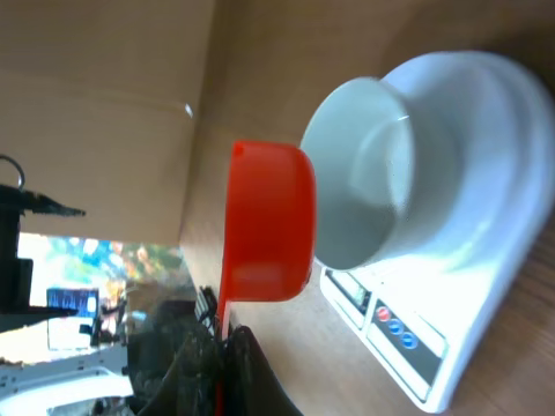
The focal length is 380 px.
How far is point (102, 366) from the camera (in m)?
0.539
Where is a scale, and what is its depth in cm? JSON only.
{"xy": [414, 301], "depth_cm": 25.3}
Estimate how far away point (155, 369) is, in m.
0.535
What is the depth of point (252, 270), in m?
0.100
